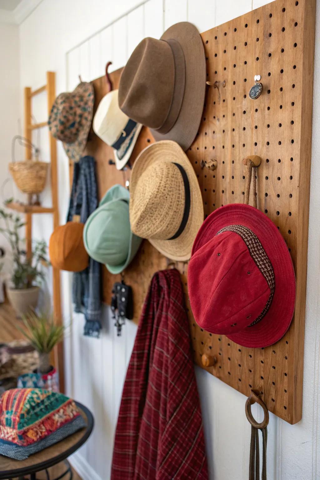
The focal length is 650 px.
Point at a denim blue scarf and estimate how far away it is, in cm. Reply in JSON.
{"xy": [92, 271], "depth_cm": 251.1}
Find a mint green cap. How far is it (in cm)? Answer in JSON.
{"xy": [111, 232], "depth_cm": 214.1}
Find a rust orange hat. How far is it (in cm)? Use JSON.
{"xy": [68, 247], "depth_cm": 240.6}
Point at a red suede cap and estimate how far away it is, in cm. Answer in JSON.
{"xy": [242, 277], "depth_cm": 163.2}
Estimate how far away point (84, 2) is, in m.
2.567
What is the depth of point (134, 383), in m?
2.142
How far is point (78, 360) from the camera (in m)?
2.873
